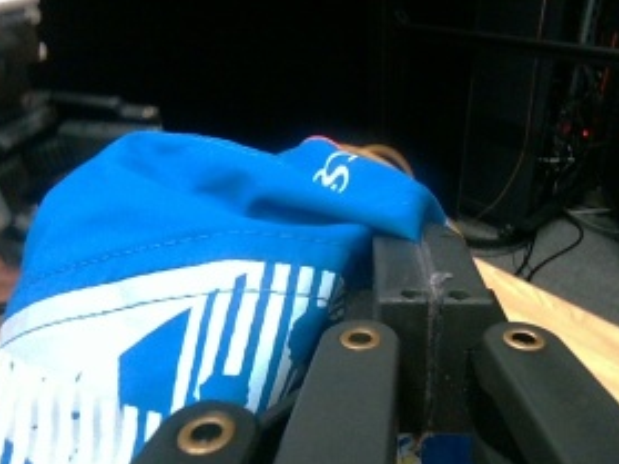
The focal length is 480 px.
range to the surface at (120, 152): 14 cm
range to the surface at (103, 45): 114 cm
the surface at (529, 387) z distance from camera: 6 cm
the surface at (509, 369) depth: 6 cm
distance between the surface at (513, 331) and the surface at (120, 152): 12 cm
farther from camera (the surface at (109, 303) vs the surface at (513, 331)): The surface at (109, 303)
